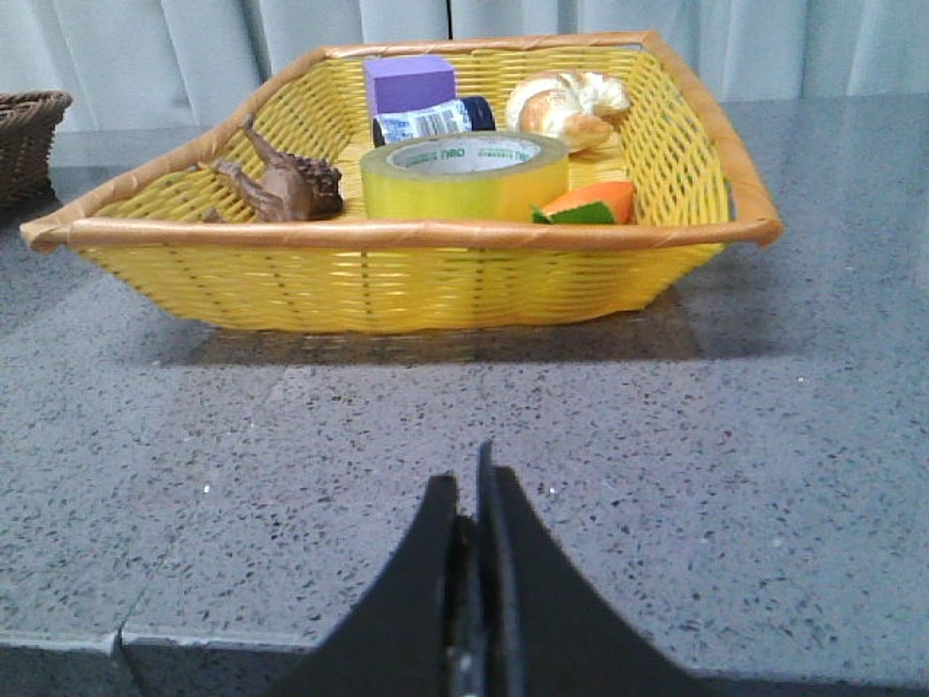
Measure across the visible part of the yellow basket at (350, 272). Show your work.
Real span ≈ 29.5 cm
Edge pixels: (67, 204), (754, 169)
Apparent span = √((754 − 67)² + (204 − 169)²) = 688 px
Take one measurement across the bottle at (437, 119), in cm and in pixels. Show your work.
Real span ≈ 8.2 cm
Edge pixels: (371, 128), (491, 112)
Apparent span = √((491 − 371)² + (128 − 112)²) = 121 px
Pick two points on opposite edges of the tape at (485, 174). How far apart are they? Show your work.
Real span ≈ 10.3 cm
Edge pixels: (361, 173), (566, 178)
Apparent span = √((566 − 361)² + (178 − 173)²) = 205 px
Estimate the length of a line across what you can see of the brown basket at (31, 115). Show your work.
Real span ≈ 8.4 cm
Edge pixels: (36, 92), (36, 192)
Apparent span = 192 − 92 = 100 px
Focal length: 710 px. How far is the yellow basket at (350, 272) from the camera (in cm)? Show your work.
Depth = focal length × real span ÷ apparent span = 710 × 29.5 ÷ 688 = 30.4 cm
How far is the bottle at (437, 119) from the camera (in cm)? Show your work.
Depth = focal length × real span ÷ apparent span = 710 × 8.2 ÷ 121 = 48.1 cm
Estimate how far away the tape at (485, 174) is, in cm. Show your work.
Depth = focal length × real span ÷ apparent span = 710 × 10.3 ÷ 205 = 35.7 cm
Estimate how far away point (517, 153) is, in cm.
40.5
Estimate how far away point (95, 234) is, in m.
0.29
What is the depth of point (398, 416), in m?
0.27
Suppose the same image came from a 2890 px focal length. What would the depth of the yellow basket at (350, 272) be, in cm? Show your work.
Depth = focal length × real span ÷ apparent span = 2890 × 29.5 ÷ 688 = 123.9 cm
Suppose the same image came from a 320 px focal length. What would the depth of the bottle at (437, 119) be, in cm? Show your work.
Depth = focal length × real span ÷ apparent span = 320 × 8.2 ÷ 121 = 21.7 cm
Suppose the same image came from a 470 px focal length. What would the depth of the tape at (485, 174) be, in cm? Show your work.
Depth = focal length × real span ÷ apparent span = 470 × 10.3 ÷ 205 = 23.6 cm
